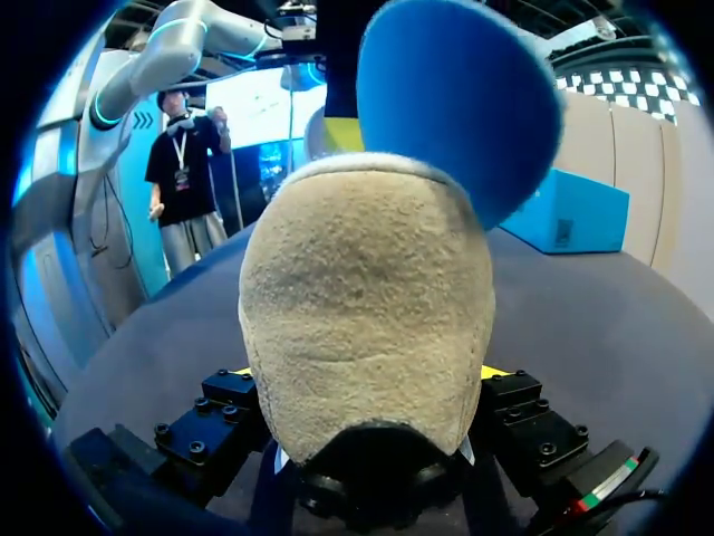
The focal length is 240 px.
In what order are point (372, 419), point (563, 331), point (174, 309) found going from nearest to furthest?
point (372, 419) → point (563, 331) → point (174, 309)

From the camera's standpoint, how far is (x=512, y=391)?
0.064m

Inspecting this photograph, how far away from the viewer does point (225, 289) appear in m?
0.262

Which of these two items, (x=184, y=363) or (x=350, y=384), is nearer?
(x=350, y=384)

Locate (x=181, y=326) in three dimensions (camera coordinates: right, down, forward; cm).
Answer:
(-20.9, 5.7, 18.8)

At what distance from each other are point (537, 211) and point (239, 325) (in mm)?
454

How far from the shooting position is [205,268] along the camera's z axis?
33.6 centimetres

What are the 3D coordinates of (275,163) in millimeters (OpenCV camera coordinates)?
(-908, -1028, 1867)

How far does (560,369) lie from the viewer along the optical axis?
12.0 cm

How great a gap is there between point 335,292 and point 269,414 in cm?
4.5

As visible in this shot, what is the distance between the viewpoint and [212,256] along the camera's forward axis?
0.396m

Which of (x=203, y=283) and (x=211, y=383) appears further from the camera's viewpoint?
(x=203, y=283)

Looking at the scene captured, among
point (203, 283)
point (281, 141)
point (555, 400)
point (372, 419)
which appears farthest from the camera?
point (281, 141)

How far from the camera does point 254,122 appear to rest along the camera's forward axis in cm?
129.2

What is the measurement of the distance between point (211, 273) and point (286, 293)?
35.5cm

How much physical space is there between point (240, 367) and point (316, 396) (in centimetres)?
13.5

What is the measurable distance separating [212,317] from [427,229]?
0.246m

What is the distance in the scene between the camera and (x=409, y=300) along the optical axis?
0.171 ft

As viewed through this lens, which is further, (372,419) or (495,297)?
(495,297)

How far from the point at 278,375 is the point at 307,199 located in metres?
0.045

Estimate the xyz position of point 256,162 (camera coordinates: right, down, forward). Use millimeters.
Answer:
(-1073, -1028, 1786)

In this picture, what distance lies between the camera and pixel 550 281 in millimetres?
232

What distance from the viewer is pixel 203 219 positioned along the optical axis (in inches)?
41.06
